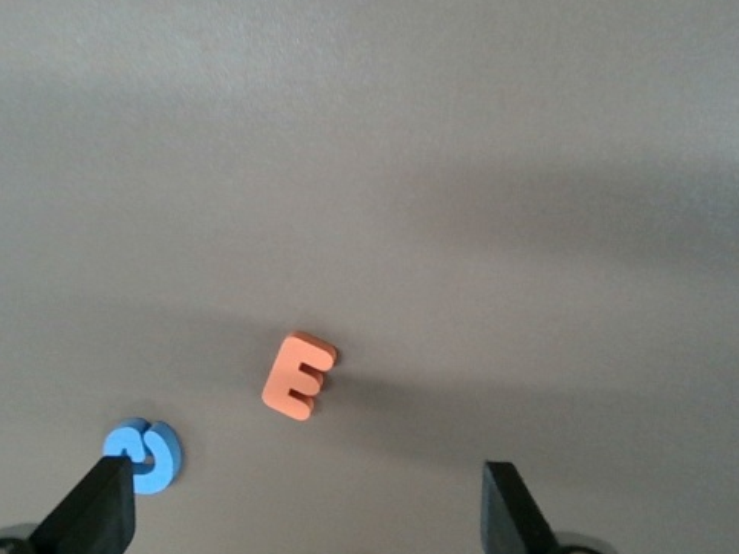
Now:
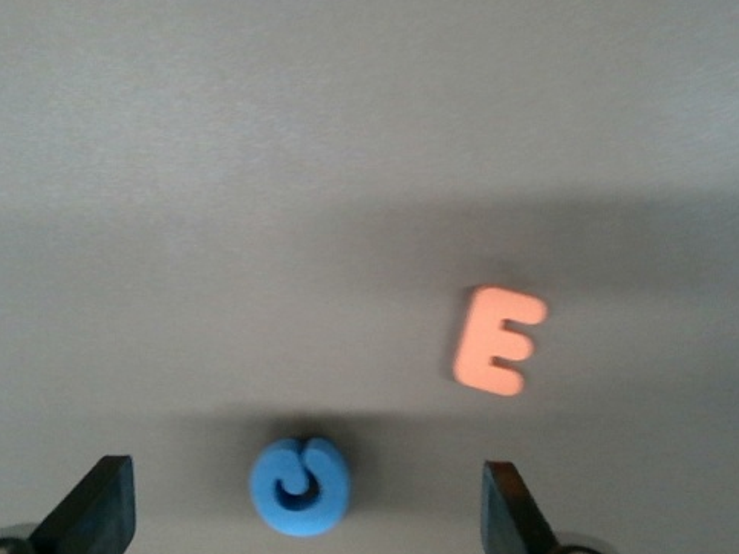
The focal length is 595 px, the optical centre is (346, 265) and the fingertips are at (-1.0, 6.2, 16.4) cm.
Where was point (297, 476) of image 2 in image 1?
[139, 449]
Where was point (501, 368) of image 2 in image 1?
[297, 398]
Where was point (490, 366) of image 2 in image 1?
[289, 396]
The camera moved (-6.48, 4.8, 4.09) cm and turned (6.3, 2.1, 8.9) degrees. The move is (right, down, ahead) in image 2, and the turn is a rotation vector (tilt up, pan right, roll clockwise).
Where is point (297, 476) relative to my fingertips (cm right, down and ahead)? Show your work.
Same point in image 1: (139, 449)
Lens distortion: small
Without the rotation = (139, 449) rotated by (-6.3, -2.1, -8.9) degrees = (143, 560)
Disparity in x = 143 - 297 = -154 px
Pixels from centre = 143 - 346 = -203 px
Depth = (focal length · move right - pixels from centre · move ahead) / disparity = (595 · (-6.48) - (-203) · 4.09) / (-154) = (-3855.6 - (-830.27)) / (-154) = -3025.33 / (-154) = 19.6 cm
Right of the camera = (x - centre x) · depth / focal length = (297 - 346) · 19.6 / 595 = -1.6 cm
Down from the camera = (y - centre y) · depth / focal length = (476 - 265) · 19.6 / 595 = 7.0 cm
Offset = (right, down, depth) - fingertips = (-1.6, 7.0, 19.6) - (-1.0, 6.2, 16.4) = (-0.6, 0.8, 3.2) cm
Would closing now pinch that exact spot? no
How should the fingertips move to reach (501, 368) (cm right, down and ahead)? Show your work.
Same point in image 1: (297, 398)
Lens distortion: small
Without the rotation = (297, 398) rotated by (-6.3, -2.1, -8.9) degrees = (300, 477)
Disparity in x = 300 - 501 = -201 px
Pixels from centre = 300 - 346 = -46 px
Depth = (focal length · move right - pixels from centre · move ahead) / disparity = (595 · (-6.48) - (-46) · 4.09) / (-201) = (-3855.6 - (-188.14)) / (-201) = -3667.46 / (-201) = 18.2 cm
Right of the camera = (x - centre x) · depth / focal length = (501 - 346) · 18.2 / 595 = 4.7 cm
Down from the camera = (y - centre y) · depth / focal length = (368 - 265) · 18.2 / 595 = 3.2 cm
Offset = (right, down, depth) - fingertips = (4.7, 3.2, 18.2) - (-1.0, 6.2, 16.4) = (5.7, -3.0, 1.8) cm
Would closing now pinch that exact spot? no
